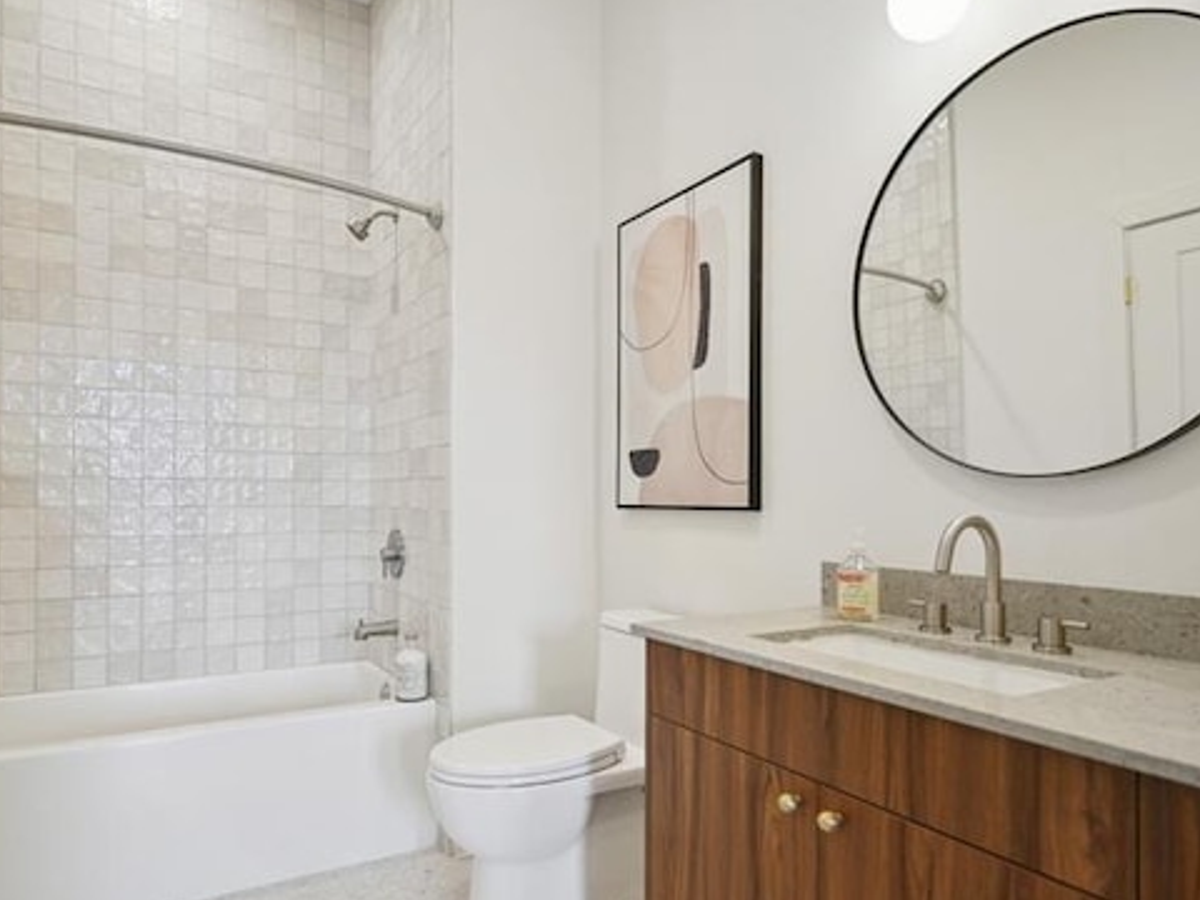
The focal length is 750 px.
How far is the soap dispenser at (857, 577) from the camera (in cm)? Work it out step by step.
Edges: (857, 543), (857, 621)
Physical span ≈ 15.4 cm
Span in the image = 621 − 543 = 78 px
Depth = focal length × physical span / span in the image = 750 × 15.4 / 78 = 148.1 cm
